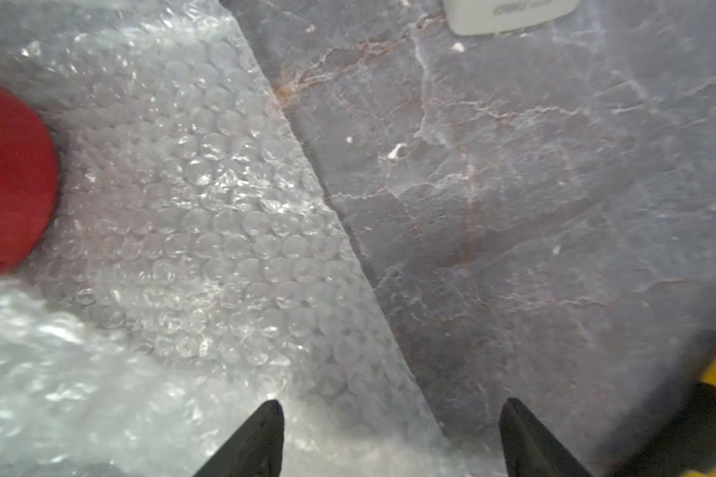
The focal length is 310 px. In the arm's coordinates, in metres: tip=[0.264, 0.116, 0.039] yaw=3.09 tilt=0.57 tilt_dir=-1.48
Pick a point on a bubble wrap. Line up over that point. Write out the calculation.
Bubble wrap: at (194, 256)
Going straight down, the gripper lands at: (402, 392)
Error right in the image ~ -0.091 m
Error up in the image ~ 0.051 m
Image right, in the arm's axes = (cos(yaw), sin(yaw)) = (cos(3.09), sin(3.09)) = (-0.999, 0.052)
Image up, in the arm's axes = (-sin(yaw), cos(yaw)) = (-0.052, -0.999)
Move = error right * image right + error up * image up = -0.091 * (-0.999, 0.052) + 0.051 * (-0.052, -0.999) = (0.088, -0.056) m
Goal = tip + move = (0.264, 0.116) + (0.088, -0.056) = (0.352, 0.060) m
Length of the move = sqrt(0.088**2 + (-0.056)**2) = 0.104 m
Lined up before moving (within 0.02 m)? 0.104 >= 0.02, so no
